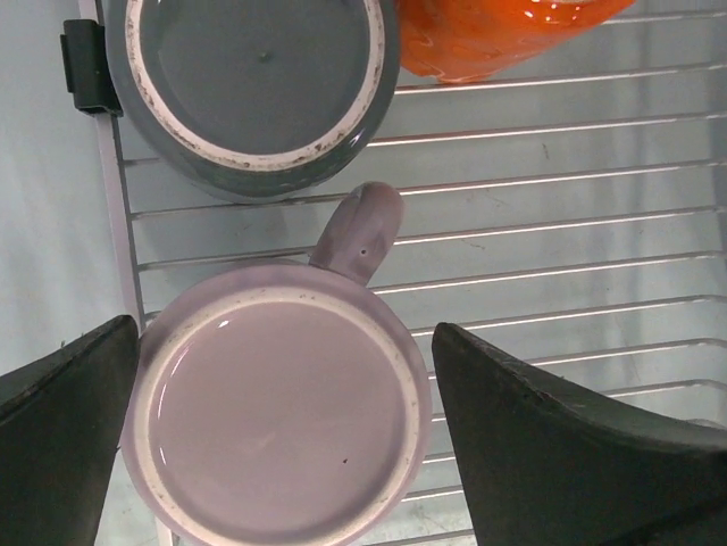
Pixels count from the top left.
> If I put my fingers on the right side of the orange mug seen at <468, 39>, from the camera's view, are they between the orange mug seen at <468, 39> and the lilac mug seen at <277, 429>?
no
> Sliding the orange mug seen at <468, 39> toward the lilac mug seen at <277, 429>? Push it left or right, as the camera sees it?
left
> Which side edge, left or right, could the dish rack seen at <578, 170> reach with the shorter sideways trip?
right
